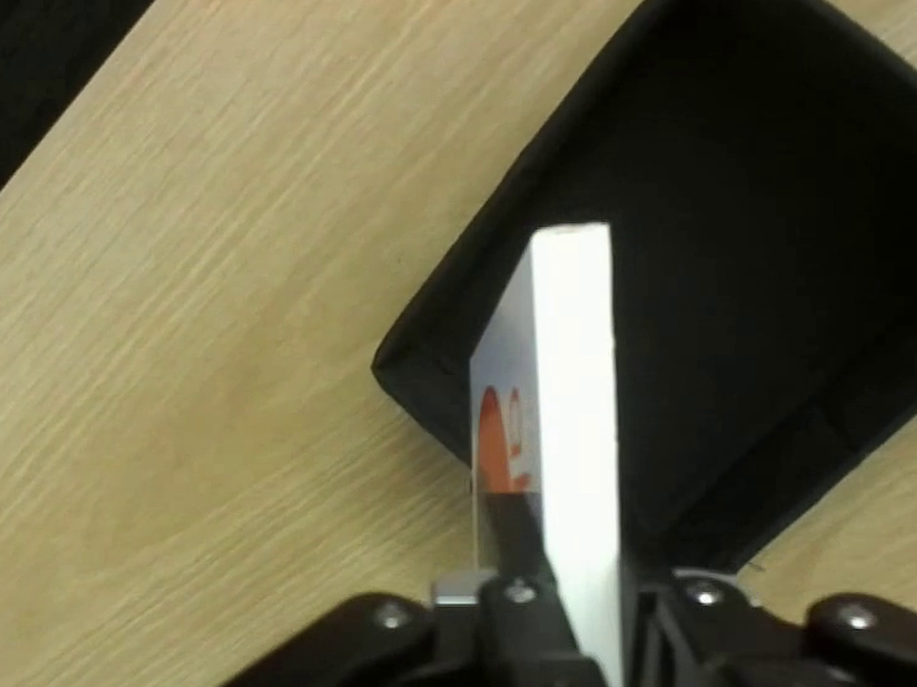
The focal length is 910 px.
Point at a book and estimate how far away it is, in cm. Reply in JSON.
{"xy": [546, 445], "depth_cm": 15.1}
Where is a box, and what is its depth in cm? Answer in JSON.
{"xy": [842, 236], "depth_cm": 32.1}
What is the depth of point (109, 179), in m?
0.379
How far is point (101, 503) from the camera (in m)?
0.436
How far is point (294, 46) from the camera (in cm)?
34.4
